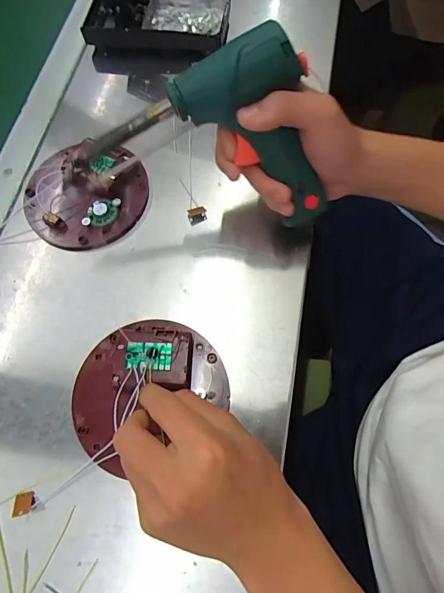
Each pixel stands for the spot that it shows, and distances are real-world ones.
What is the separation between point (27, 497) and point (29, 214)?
9.95 inches

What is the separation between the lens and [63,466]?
29.3 centimetres

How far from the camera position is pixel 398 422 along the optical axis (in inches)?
12.57

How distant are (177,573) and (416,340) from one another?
373 millimetres

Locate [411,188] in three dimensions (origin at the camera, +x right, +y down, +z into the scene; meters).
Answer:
(0.160, -0.091, 0.318)

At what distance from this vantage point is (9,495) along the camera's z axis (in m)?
0.28

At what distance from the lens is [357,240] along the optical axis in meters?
0.49

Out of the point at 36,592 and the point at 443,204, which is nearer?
the point at 36,592

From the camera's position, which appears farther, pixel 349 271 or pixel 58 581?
pixel 349 271

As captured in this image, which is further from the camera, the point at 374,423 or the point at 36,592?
the point at 374,423

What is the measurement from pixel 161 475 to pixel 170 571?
0.342ft

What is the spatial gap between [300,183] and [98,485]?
282mm

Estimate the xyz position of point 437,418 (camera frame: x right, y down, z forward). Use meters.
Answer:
(0.176, 0.099, 0.307)

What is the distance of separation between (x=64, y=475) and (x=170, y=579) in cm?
10.7

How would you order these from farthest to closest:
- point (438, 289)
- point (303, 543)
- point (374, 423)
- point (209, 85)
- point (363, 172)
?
point (438, 289), point (374, 423), point (363, 172), point (209, 85), point (303, 543)

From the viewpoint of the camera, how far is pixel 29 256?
1.178 ft

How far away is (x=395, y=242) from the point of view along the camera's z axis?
19.00 inches

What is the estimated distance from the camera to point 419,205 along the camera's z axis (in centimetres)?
33.8

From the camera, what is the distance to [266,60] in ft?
0.82

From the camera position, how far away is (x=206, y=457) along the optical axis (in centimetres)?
20.4

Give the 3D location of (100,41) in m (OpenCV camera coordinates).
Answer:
(-0.148, -0.309, 0.456)

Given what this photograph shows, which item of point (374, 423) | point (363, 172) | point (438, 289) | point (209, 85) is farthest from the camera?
point (438, 289)

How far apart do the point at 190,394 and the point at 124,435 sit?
2.28 inches
